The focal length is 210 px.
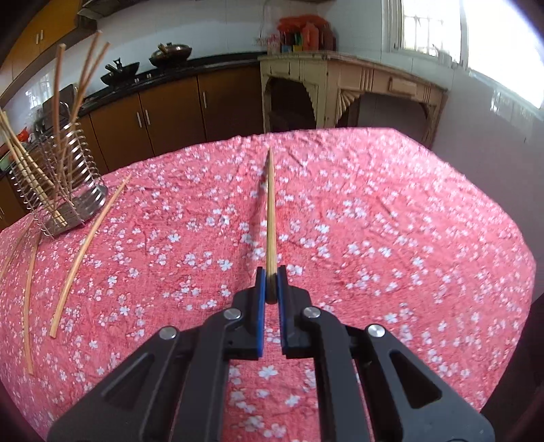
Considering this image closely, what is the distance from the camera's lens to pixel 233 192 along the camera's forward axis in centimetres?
23.4

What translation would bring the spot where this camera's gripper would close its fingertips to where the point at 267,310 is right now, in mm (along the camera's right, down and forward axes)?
(-4, 24, 5)

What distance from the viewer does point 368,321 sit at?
0.404 feet

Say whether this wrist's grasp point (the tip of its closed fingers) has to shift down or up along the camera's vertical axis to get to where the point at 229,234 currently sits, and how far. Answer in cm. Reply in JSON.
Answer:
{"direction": "up", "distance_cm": 2.5}

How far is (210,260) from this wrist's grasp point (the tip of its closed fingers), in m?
0.063

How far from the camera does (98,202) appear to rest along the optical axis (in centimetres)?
20.6

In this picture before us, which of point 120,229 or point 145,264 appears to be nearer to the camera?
point 145,264

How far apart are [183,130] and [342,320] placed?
4.472 ft

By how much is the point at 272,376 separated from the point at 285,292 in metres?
0.061

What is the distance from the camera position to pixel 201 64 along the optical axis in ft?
4.199

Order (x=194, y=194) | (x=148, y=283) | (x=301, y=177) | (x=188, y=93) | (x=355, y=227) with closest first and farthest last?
(x=148, y=283), (x=355, y=227), (x=194, y=194), (x=301, y=177), (x=188, y=93)

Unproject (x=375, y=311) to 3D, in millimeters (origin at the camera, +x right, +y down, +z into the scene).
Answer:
(76, 65, 128)

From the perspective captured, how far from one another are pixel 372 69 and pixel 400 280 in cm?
71.7

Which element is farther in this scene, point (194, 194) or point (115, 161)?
point (115, 161)

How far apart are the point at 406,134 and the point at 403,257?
1.298m

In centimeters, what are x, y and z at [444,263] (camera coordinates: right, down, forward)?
(17.0, 4.1, 15.0)

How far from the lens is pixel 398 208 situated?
21.2 centimetres

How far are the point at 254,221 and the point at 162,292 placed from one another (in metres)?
0.106

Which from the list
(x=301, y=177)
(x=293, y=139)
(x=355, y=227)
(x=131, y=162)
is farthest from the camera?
(x=131, y=162)

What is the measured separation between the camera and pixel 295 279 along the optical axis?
0.499ft

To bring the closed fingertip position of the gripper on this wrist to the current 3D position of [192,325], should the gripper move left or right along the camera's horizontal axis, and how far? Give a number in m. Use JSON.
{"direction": "left", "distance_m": 0.056}

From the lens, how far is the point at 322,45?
116.8 centimetres

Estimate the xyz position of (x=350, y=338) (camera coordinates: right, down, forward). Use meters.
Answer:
(0.031, 0.045, 0.069)

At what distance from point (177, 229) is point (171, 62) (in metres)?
1.450

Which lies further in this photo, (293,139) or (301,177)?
(293,139)

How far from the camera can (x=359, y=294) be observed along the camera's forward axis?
0.140 metres

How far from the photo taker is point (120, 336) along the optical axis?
109 mm
